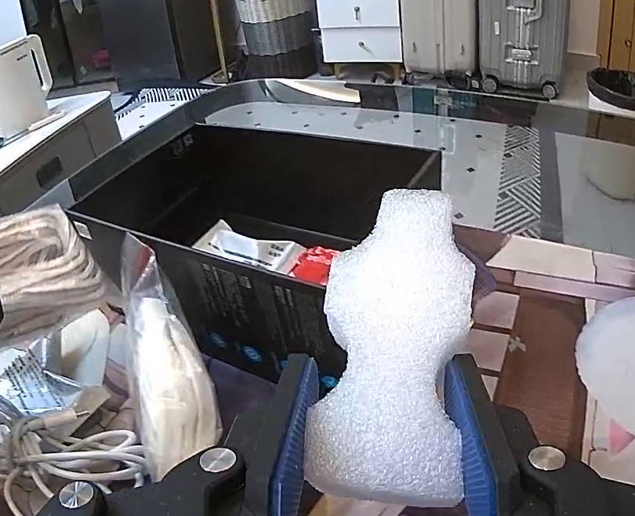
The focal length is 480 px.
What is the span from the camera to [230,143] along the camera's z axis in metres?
0.305

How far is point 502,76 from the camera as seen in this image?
1666 mm

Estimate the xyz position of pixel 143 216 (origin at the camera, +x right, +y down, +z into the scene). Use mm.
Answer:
(-112, -26, 293)

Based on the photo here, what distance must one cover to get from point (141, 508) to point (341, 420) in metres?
0.049

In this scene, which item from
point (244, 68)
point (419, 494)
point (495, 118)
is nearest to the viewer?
point (419, 494)

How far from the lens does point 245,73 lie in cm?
215.9

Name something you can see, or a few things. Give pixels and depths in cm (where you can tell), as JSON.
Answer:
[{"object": "kettle", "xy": [16, 85], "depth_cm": 94.2}, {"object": "printed mat", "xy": [593, 335], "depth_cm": 22.0}, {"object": "coiled white cable", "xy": [57, 445]}]

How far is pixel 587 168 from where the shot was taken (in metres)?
0.405

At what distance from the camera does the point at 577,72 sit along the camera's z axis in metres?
1.811

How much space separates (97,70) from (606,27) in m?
2.735

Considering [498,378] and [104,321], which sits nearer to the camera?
[498,378]

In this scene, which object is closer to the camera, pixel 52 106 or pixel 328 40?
pixel 52 106

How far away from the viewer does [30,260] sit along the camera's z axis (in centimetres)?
19.6

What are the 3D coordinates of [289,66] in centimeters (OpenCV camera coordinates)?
(-14.0, -84.9, 202.6)

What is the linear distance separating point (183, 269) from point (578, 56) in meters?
2.330

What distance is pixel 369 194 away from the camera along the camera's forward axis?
274mm

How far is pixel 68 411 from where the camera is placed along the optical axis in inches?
7.63

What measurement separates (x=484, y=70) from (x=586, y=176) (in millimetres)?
1523
